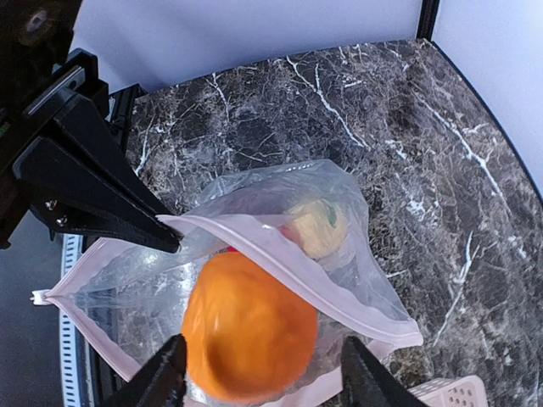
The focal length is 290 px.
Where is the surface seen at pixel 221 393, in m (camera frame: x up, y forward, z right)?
(-0.076, 0.100, -0.017)

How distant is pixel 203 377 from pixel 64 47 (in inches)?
5.19

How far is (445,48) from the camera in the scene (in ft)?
1.72

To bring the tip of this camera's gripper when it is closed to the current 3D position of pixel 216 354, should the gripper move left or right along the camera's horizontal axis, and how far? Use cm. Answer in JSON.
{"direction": "left", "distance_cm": 1.8}

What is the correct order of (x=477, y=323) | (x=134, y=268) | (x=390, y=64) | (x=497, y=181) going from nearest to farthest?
(x=134, y=268), (x=477, y=323), (x=497, y=181), (x=390, y=64)

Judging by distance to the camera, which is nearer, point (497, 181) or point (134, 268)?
point (134, 268)

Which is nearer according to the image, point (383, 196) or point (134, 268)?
point (134, 268)

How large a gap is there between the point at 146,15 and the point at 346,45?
448 millimetres

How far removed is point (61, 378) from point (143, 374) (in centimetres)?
46.1

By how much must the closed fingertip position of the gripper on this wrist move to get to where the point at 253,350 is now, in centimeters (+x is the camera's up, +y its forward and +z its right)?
(-0.5, 0.9, -0.4)

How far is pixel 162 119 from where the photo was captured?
1.766 ft

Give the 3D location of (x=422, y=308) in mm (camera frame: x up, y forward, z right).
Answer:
(-132, 314, 202)

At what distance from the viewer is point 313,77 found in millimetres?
522

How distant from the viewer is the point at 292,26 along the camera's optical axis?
1.783ft

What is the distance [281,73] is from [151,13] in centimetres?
29.7

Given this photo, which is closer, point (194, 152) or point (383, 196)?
point (383, 196)

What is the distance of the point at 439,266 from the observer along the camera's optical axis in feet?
1.09

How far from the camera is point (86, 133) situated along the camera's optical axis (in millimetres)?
104

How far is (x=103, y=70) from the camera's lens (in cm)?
56.1

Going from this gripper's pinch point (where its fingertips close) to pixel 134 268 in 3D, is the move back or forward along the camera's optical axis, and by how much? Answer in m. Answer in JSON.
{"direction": "forward", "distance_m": 0.065}

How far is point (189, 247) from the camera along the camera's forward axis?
131mm

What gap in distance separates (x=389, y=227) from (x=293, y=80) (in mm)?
334

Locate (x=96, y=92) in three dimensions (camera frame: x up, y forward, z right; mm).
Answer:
(60, 132, -91)

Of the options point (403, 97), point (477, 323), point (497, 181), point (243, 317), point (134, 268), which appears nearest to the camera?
point (243, 317)

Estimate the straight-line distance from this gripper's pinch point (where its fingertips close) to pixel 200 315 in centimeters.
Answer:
3.2

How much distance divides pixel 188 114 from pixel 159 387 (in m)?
0.53

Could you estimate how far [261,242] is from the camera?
10.6 centimetres
